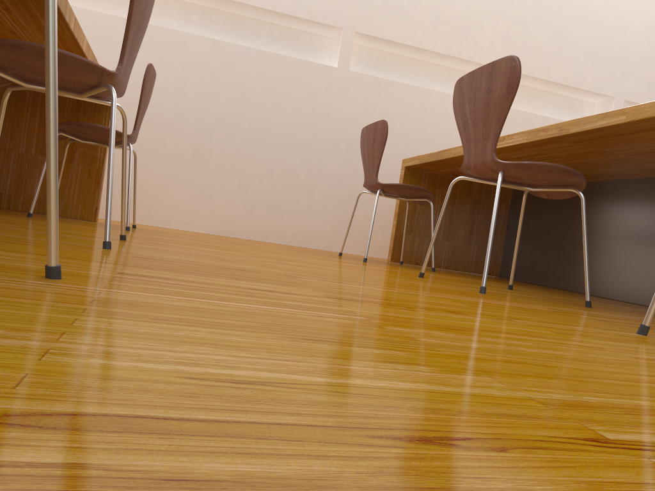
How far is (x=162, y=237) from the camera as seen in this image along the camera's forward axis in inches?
83.5

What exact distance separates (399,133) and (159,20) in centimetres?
173

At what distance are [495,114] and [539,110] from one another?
3029 mm

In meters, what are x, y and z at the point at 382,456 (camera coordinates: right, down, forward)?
(0.02, 0.10, 0.26)

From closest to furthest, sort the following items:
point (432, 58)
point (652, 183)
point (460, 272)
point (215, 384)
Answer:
1. point (215, 384)
2. point (652, 183)
3. point (460, 272)
4. point (432, 58)

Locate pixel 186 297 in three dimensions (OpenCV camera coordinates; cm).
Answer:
(-16, 6, 66)

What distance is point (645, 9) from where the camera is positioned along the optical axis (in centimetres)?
436

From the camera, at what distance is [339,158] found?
12.4 ft

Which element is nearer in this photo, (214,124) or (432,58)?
(214,124)

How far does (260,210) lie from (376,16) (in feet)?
4.98

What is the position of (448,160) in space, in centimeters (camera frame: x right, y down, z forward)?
(60, -42, 284)

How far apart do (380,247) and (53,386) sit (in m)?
3.64

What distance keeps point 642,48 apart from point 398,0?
2.03 metres

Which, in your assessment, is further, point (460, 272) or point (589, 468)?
point (460, 272)

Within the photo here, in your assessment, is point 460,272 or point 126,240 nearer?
point 126,240

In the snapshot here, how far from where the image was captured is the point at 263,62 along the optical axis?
3.62m

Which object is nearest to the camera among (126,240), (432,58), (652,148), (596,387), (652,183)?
(596,387)

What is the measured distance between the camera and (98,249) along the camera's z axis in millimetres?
1153

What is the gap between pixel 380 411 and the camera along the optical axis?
0.33m

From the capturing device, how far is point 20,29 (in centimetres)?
164

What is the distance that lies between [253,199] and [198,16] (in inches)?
49.4

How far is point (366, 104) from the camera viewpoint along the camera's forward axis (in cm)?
381

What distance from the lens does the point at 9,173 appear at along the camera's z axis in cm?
258
